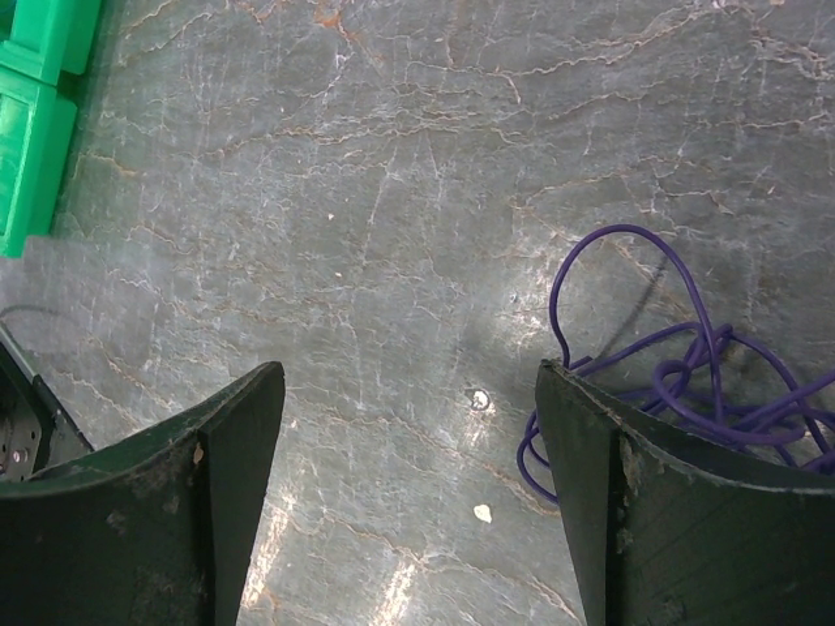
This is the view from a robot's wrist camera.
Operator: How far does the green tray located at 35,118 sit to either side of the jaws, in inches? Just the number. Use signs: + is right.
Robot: -9.3
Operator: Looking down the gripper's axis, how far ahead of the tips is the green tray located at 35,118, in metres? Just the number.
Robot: 0.221
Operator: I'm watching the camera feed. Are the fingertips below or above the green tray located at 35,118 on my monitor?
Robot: below
